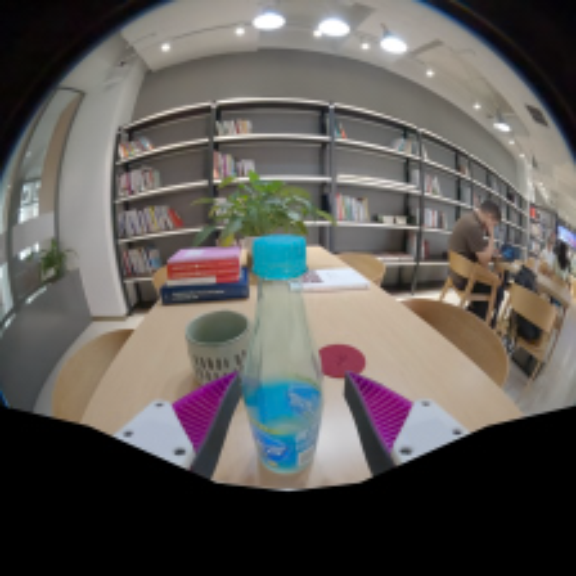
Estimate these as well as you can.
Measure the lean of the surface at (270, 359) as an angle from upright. 26°
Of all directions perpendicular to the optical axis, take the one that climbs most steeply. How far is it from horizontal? 69°
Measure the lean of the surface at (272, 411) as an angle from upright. 7°
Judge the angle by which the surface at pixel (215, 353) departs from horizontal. 89°
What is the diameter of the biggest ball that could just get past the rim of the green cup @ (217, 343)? 4 inches
